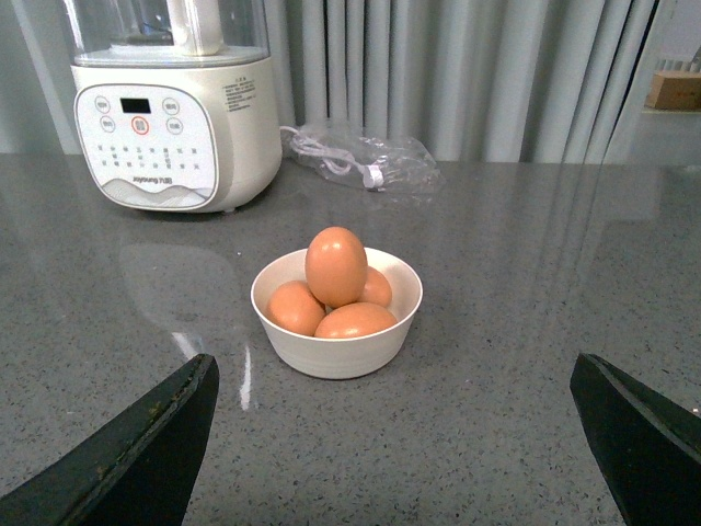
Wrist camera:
The camera is separated from the spot at pixel column 528, row 113 by 0.690 m.
Along the camera's viewing axis, the spot at pixel column 460, row 370 is 0.297 m out.
Of the spot at pixel column 41, row 216 and the spot at pixel column 217, row 448, the camera is closer to the spot at pixel column 217, row 448.
Between the spot at pixel column 362, row 297 and the spot at pixel column 505, row 254, the more distant from the lens is the spot at pixel column 505, row 254.
The distance between the camera and the spot at pixel column 209, row 502 comes out to 0.218 m.
